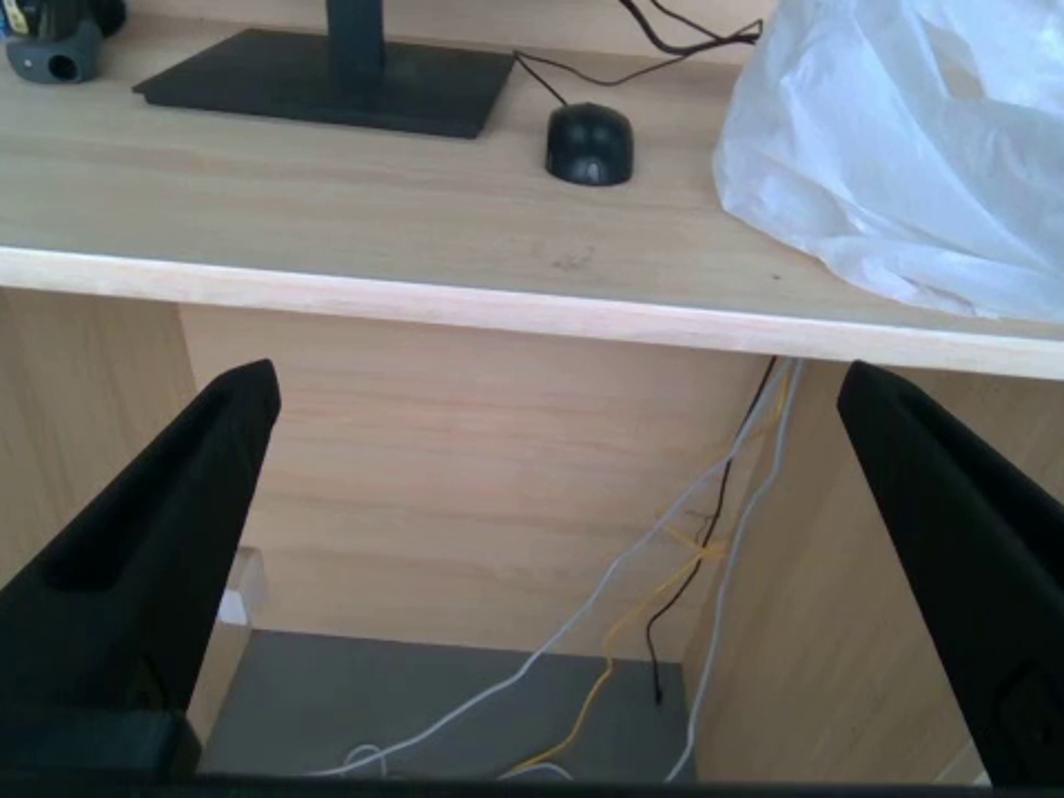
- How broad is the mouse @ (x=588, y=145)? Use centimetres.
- 4.8 cm.
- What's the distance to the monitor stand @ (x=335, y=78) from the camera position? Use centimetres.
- 48.5 cm.
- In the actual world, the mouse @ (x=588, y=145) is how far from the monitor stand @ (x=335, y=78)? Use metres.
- 0.201 m.
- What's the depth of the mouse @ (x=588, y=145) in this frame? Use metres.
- 0.393 m.
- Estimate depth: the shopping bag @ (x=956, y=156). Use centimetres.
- 28.5 cm.
